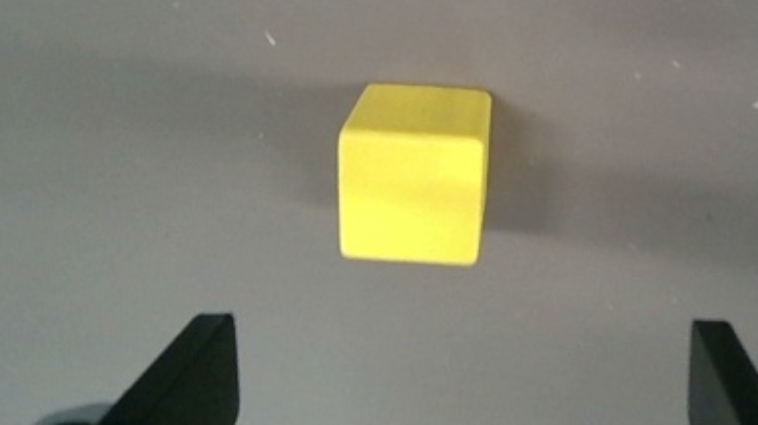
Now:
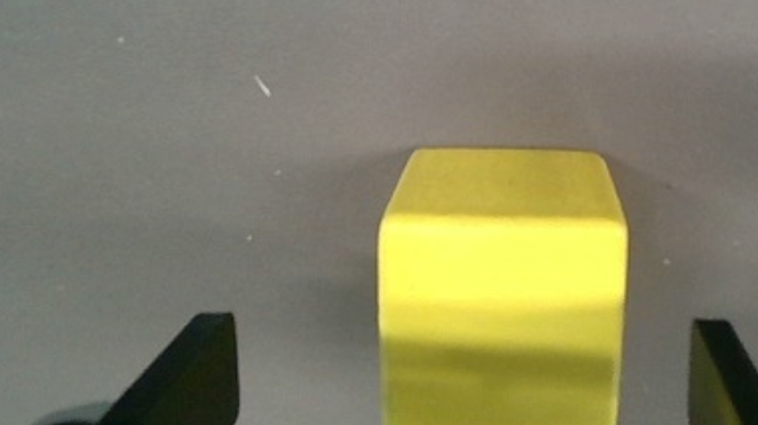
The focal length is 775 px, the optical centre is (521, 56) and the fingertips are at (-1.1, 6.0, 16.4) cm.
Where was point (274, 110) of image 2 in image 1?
[278, 54]
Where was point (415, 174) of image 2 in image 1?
[366, 102]
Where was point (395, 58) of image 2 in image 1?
[356, 24]
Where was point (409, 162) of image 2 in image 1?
[363, 93]
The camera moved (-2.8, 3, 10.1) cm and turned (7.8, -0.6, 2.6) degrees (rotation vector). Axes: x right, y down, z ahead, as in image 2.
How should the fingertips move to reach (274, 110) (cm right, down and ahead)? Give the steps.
In image 1: (278, 54)
Lens distortion: small
Without the rotation = (278, 54) rotated by (-7.8, 0.6, -2.6) degrees = (287, 171)
Parallax in y = 171 - 110 = 61 px
Pixels from centre = 171 - 56 = 115 px
Depth = (focal length · move down - pixels from centre · move ahead) / parallax = (775 · 3 - 115 · 10.1) / 61 = (2325 - 1161.5) / 61 = 1163.5 / 61 = 19.1 cm
Right of the camera = (x - centre x) · depth / focal length = (274 - 521) · 19.1 / 775 = -6.1 cm
Down from the camera = (y - centre y) · depth / focal length = (110 - 56) · 19.1 / 775 = 1.3 cm
Offset = (right, down, depth) - fingertips = (-6.1, 1.3, 19.1) - (-1.1, 6.0, 16.4) = (-5.0, -4.7, 2.7) cm
Between the fingers? no
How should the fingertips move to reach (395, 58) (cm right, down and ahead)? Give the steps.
In image 1: (356, 24)
Lens distortion: small
Without the rotation = (356, 24) rotated by (-7.8, 0.6, -2.6) degrees = (365, 137)
Parallax in y = 137 - 58 = 79 px
Pixels from centre = 137 - 56 = 81 px
Depth = (focal length · move down - pixels from centre · move ahead) / parallax = (775 · 3 - 81 · 10.1) / 79 = (2325 - 818.1) / 79 = 1506.9 / 79 = 19.1 cm
Right of the camera = (x - centre x) · depth / focal length = (395 - 521) · 19.1 / 775 = -3.1 cm
Down from the camera = (y - centre y) · depth / focal length = (58 - 56) · 19.1 / 775 = 0.0 cm
Offset = (right, down, depth) - fingertips = (-3.1, 0.0, 19.1) - (-1.1, 6.0, 16.4) = (-2.0, -6.0, 2.7) cm
Between the fingers? no
